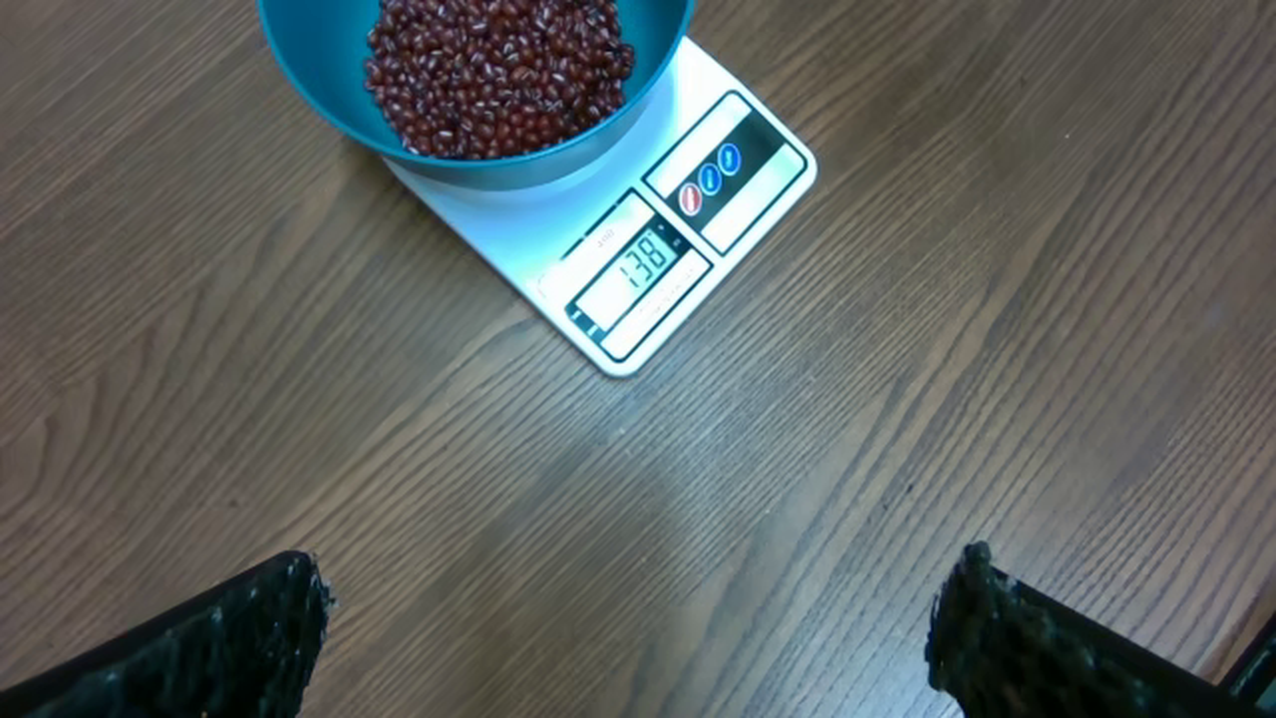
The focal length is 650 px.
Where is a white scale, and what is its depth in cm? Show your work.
Location: (619, 240)
Edges: (504, 278), (713, 58)
Size in pixels = √((713 − 504)² + (278 − 58)²) = 303 px
Physical size ≈ 15.3 cm
Depth = focal length × physical size ÷ size in pixels = 650 × 15.3 ÷ 303 = 32.8 cm
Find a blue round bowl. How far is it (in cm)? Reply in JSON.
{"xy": [329, 68], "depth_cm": 26.9}
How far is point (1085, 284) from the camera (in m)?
0.336
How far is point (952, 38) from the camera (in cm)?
35.6
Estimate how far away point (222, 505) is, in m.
0.308
